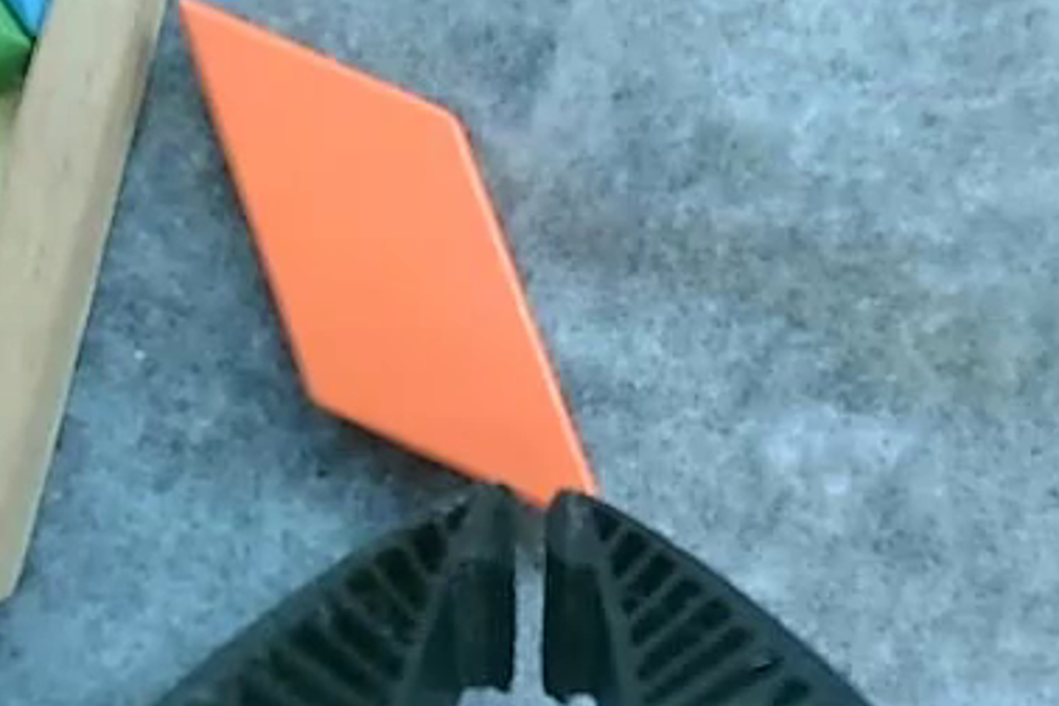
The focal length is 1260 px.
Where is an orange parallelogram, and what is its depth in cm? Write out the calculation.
Pixel: (413, 337)
Edges: (271, 286), (492, 205)
Span in the image = √((492 - 271)² + (286 - 205)²) = 235 px
Physical span ≈ 2.5 cm
Depth = focal length × physical span / span in the image = 1260 × 2.5 / 235 = 13.4 cm
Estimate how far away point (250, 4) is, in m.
0.150
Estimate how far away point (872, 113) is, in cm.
15.4
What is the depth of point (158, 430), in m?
0.140
